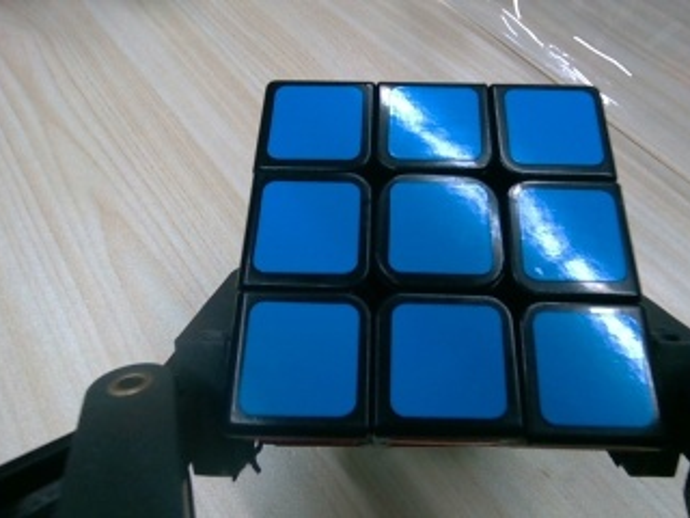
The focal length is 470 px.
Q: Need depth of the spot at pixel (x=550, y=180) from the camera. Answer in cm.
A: 7 cm
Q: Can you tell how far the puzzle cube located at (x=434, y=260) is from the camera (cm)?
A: 6 cm
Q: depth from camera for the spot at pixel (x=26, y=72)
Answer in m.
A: 0.19 m
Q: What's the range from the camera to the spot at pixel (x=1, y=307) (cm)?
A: 15 cm
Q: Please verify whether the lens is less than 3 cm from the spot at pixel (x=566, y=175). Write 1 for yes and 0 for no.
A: 0
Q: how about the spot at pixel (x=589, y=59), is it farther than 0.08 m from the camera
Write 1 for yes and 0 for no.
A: 1
